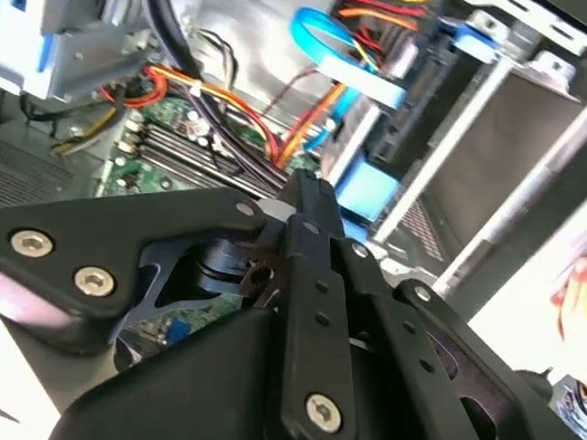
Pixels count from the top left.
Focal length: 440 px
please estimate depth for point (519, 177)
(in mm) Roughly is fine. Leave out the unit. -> 260
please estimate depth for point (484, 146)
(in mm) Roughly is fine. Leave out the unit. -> 315
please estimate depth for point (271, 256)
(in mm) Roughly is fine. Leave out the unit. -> 114
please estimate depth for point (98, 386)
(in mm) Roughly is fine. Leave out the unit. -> 60
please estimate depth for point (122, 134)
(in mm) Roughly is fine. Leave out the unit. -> 365
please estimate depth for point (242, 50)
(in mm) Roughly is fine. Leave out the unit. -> 351
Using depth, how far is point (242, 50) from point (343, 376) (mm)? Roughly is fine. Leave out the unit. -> 325
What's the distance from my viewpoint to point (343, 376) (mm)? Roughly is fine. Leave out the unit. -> 73
